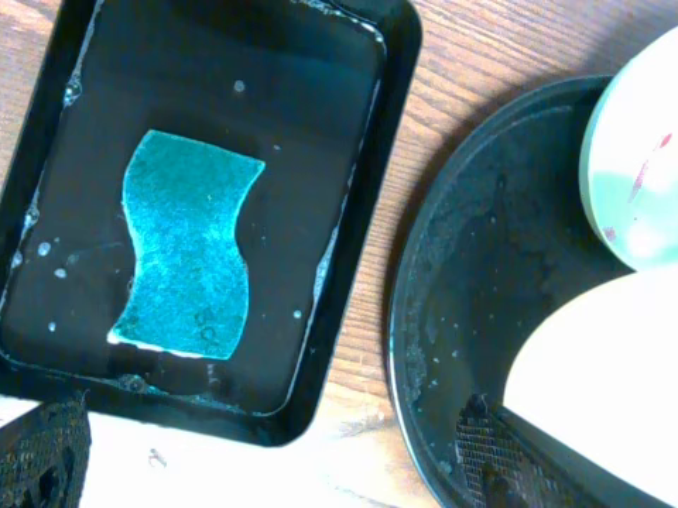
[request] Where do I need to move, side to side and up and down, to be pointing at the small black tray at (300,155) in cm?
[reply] Right 1.6 centimetres; up 0.2 centimetres.
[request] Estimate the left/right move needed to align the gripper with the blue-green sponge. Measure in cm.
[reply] Left 5.3 centimetres.
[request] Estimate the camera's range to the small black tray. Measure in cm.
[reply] 28.6 centimetres.
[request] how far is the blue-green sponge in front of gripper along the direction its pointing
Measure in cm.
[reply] 17.2 centimetres.
